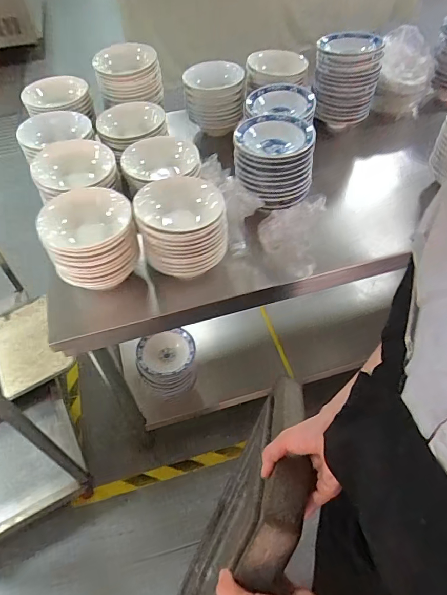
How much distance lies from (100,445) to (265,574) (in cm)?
119.0

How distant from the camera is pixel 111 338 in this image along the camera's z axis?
0.834m

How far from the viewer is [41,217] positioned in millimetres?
762

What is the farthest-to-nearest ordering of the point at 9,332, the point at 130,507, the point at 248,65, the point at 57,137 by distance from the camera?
the point at 9,332 > the point at 130,507 > the point at 248,65 > the point at 57,137

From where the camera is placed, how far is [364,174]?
1.347 metres

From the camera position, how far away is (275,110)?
1.060 meters

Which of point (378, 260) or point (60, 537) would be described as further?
point (60, 537)

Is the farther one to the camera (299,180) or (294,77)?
(294,77)

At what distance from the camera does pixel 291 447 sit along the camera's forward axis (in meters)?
0.494

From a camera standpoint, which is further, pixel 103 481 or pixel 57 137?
pixel 103 481

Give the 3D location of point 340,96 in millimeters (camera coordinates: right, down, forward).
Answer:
(338, -583, 1174)

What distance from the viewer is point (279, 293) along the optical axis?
2.938ft

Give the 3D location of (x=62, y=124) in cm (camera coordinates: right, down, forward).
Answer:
(-41.0, -44.3, 103.4)

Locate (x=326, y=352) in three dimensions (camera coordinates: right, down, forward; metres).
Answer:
(0.389, 0.208, 1.526)

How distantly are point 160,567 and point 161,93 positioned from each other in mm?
1433

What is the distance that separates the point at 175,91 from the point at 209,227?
1695mm

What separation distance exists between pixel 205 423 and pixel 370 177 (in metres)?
1.043

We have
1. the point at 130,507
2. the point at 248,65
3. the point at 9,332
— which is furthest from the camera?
the point at 9,332

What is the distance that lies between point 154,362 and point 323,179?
2.608ft

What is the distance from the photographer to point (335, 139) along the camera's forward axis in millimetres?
1259

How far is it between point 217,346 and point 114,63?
3.068ft

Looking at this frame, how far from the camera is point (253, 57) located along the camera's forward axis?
1207mm

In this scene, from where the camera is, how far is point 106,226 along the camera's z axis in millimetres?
788
